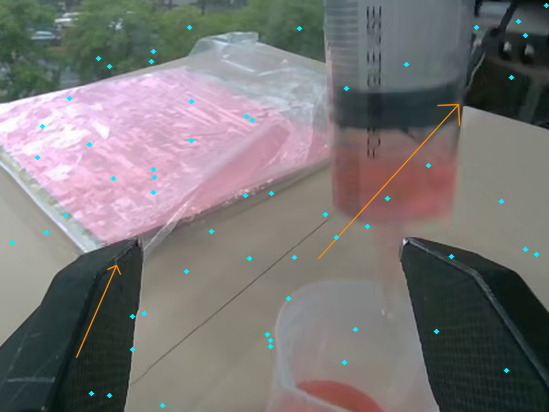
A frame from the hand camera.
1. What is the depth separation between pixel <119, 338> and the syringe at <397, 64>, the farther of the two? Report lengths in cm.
6.1
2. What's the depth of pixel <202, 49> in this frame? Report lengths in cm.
64.0
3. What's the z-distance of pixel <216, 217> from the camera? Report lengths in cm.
39.3
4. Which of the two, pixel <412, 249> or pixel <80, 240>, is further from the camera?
pixel <80, 240>
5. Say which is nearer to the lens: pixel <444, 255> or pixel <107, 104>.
pixel <444, 255>
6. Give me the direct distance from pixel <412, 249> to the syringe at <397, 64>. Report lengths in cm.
6.0
